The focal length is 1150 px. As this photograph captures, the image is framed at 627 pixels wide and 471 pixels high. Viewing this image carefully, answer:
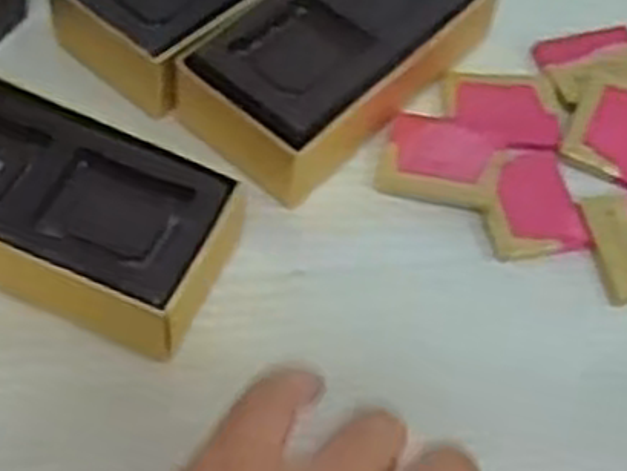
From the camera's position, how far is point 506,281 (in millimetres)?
379

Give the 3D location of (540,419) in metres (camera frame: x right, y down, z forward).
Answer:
(0.068, 0.056, 0.354)

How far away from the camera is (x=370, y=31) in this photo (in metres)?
0.393

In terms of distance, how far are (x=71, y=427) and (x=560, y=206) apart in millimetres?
177

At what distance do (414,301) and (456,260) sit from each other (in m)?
0.021

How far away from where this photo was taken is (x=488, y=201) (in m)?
0.391

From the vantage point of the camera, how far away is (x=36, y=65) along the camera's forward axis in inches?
16.22

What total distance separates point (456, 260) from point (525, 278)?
23mm

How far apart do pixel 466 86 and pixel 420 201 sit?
2.22 inches

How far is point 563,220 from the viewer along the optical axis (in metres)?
0.391

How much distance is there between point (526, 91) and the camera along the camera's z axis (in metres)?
0.422

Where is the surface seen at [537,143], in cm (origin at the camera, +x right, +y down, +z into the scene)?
(7.8, -3.2, 40.7)

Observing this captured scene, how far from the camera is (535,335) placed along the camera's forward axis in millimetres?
370

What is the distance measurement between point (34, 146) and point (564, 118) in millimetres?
186

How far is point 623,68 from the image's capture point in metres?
0.430

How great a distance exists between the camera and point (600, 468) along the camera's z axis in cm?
34.7

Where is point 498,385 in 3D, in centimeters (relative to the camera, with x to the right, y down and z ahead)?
(5.7, 4.6, 36.0)

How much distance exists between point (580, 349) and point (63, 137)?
17.6 cm
